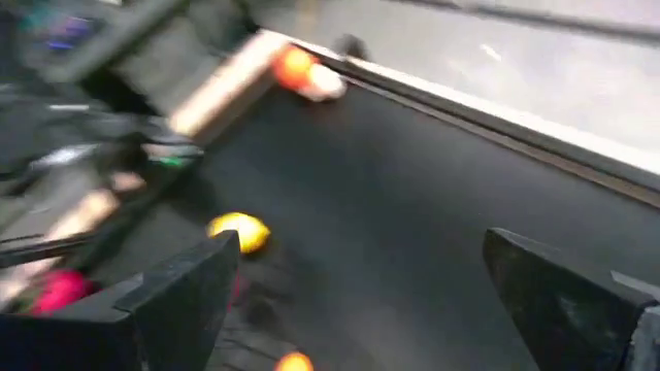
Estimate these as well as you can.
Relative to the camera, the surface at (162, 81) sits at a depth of 2.72 m.
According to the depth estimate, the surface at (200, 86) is 2.42 m from the camera.
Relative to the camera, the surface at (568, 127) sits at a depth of 1.34 m.
